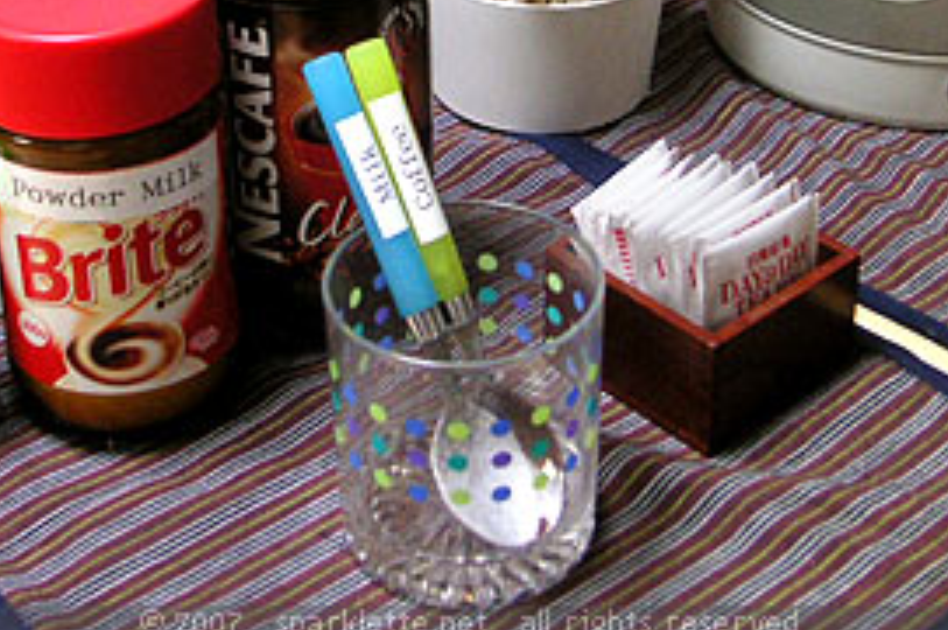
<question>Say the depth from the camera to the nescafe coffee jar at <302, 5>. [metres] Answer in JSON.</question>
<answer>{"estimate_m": 0.813}</answer>
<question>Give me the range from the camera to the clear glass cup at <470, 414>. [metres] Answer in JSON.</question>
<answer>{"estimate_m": 0.787}</answer>
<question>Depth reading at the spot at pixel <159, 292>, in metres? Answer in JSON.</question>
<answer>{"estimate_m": 0.796}</answer>
